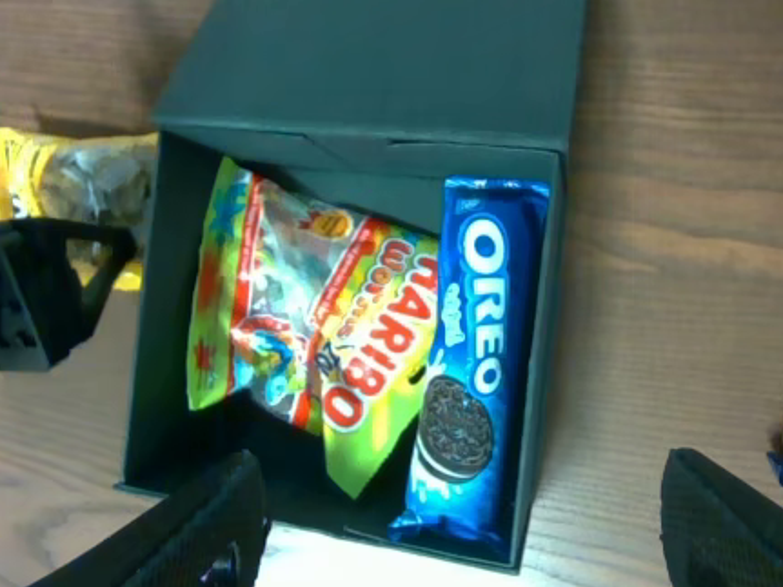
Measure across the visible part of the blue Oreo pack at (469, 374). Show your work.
Actual size ≈ 16.8 cm
Edges: (447, 534), (496, 180)
Size in pixels = √((496 - 447)² + (534 - 180)²) = 357 px
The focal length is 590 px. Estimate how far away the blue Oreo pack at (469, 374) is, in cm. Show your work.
Depth = focal length × actual size / size in pixels = 590 × 16.8 / 357 = 27.8 cm
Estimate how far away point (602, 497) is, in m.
0.317
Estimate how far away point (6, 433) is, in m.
0.395
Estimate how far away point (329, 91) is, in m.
0.279
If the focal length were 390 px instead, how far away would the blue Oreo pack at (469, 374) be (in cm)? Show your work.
Depth = focal length × actual size / size in pixels = 390 × 16.8 / 357 = 18.4 cm
